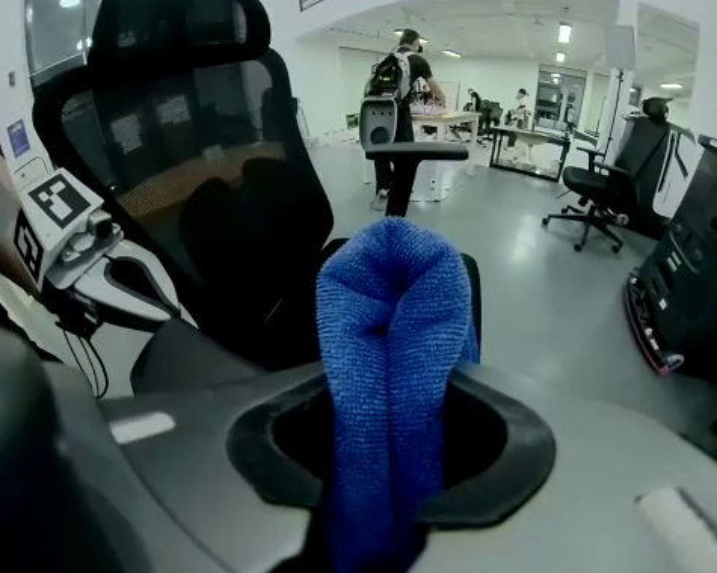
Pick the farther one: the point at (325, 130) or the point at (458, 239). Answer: point at (325, 130)
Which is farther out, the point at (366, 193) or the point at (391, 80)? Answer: point at (366, 193)
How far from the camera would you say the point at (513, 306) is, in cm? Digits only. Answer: 104
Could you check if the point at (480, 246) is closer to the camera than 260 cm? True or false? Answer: true
